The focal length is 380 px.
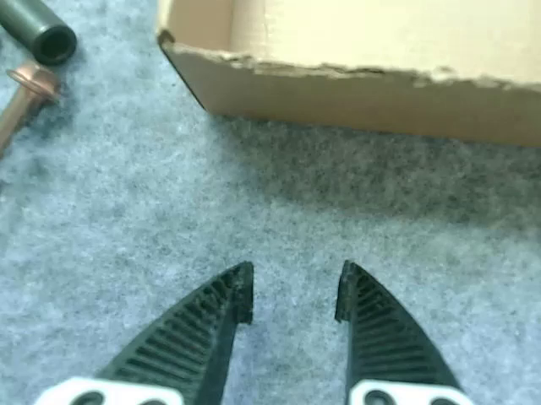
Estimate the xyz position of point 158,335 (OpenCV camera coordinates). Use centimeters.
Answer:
(-2.9, 3.1, 9.1)

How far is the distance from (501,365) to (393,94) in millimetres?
97

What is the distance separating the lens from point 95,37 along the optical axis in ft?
0.494

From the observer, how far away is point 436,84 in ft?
0.300

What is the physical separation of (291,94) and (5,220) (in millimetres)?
117

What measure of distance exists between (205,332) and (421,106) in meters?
0.084

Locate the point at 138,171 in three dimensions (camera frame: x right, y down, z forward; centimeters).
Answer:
(-5.3, -1.2, 14.2)

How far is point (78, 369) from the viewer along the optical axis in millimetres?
133

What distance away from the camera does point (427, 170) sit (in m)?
0.136

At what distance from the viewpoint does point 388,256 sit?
0.436 feet

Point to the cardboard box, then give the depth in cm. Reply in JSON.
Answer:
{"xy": [355, 94], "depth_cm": 10.3}

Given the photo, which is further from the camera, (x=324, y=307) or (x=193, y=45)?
(x=324, y=307)

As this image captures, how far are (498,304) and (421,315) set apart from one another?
0.085ft

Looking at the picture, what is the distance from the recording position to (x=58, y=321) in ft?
0.447

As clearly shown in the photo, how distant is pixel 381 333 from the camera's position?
9.4 cm

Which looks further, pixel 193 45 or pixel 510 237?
pixel 510 237

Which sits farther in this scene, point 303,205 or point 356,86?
point 303,205

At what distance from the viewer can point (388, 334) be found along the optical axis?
0.307ft
